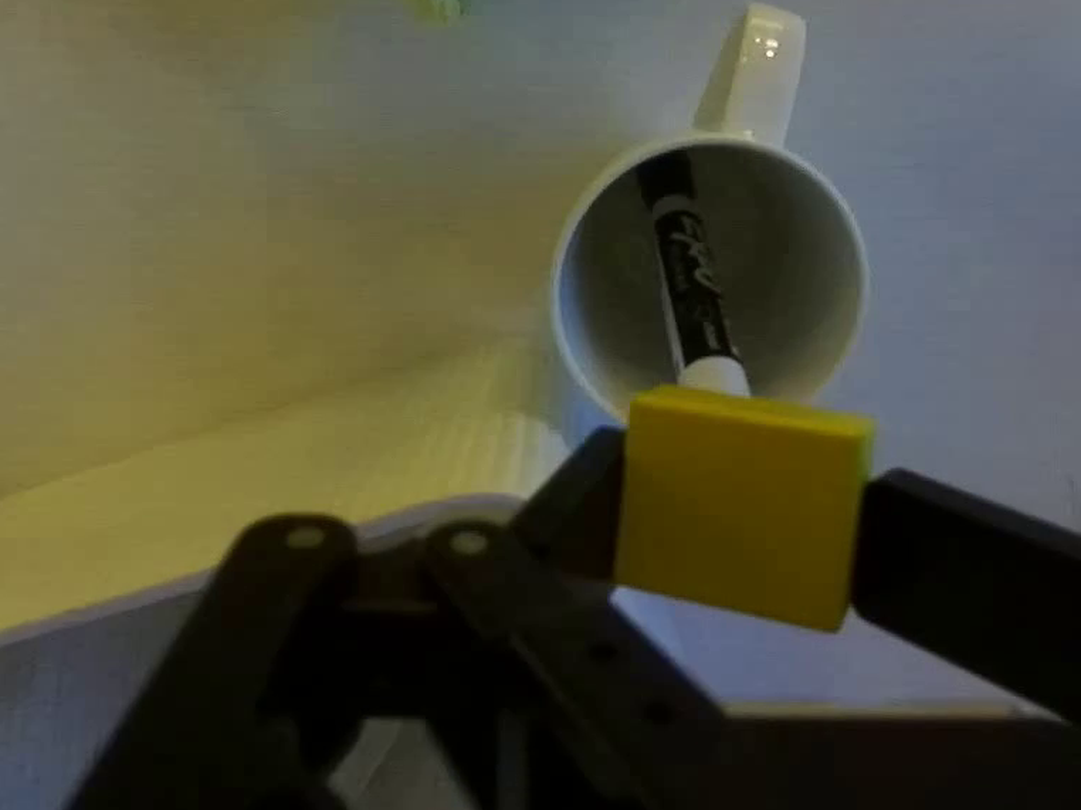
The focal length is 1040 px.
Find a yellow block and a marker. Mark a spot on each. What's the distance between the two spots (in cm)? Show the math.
Yellow block: pixel (744, 480), depth ≈ 14.5 cm
Marker: pixel (674, 239), depth ≈ 28.8 cm
Offset in the image plane ≈ 4.7 cm
Depth offset = 28.8 - 14.5 = 14.3 cm
Straight-line distance = √(offset in the image plane² + depth offset²) = √(4.7² + 14.3²) = 15.1 cm
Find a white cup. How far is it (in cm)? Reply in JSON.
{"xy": [788, 248], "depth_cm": 29.9}
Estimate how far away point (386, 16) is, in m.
0.36
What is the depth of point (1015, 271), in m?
0.37
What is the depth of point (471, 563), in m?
0.12
